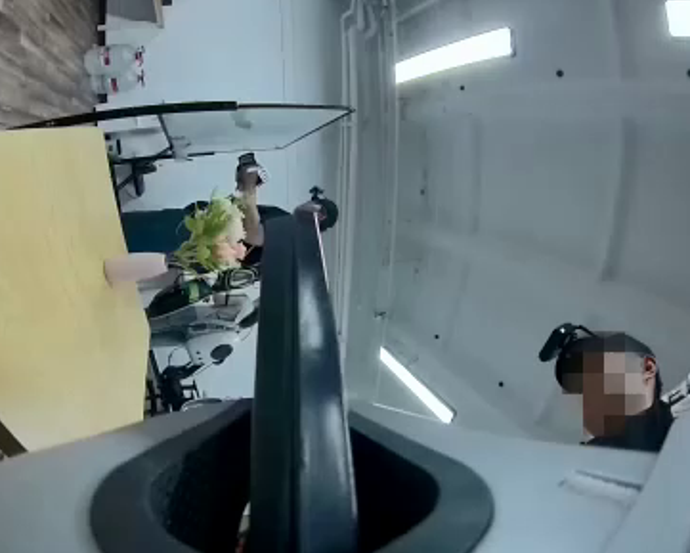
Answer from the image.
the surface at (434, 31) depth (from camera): 8.6 ft
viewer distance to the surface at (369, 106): 11.0 ft
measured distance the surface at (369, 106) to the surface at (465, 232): 6.3 ft
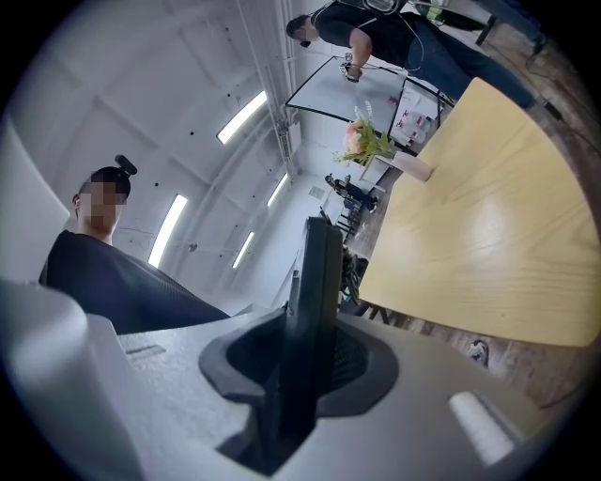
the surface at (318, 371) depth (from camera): 0.2 ft
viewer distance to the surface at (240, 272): 14.8 ft
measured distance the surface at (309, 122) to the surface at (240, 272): 16.6 ft
